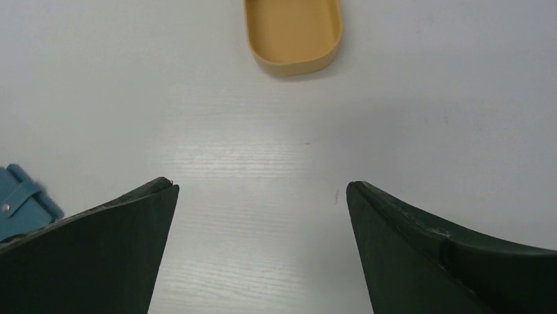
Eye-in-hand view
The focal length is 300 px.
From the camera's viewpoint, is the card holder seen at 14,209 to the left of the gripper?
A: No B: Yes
B
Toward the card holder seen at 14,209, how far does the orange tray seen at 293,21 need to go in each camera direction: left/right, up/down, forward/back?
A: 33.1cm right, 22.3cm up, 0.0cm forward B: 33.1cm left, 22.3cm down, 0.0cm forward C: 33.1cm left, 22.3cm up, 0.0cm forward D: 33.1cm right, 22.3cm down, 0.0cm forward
B
